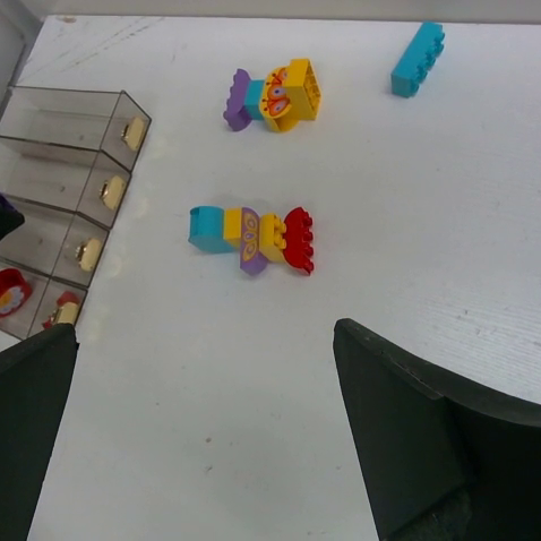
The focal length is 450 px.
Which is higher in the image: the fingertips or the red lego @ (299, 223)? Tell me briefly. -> In the image, the red lego @ (299, 223) appears higher than the fingertips.
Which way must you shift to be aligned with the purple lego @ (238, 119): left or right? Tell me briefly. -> Looks like right.
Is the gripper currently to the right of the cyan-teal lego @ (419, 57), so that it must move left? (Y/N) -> N
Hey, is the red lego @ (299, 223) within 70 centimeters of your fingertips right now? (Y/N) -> Y
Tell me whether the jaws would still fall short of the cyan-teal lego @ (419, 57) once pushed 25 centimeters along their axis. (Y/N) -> Y
